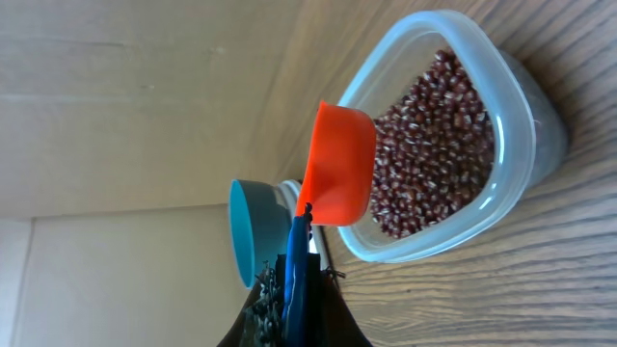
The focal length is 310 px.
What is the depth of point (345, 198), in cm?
14.0
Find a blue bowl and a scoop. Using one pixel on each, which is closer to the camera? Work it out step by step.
Blue bowl: pixel (260, 223), depth ≈ 41.7 cm
Scoop: pixel (337, 182), depth ≈ 13.7 cm
Comparison: 13.7 < 41.7
Answer: scoop
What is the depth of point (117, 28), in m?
0.434
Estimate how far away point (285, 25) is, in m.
0.500
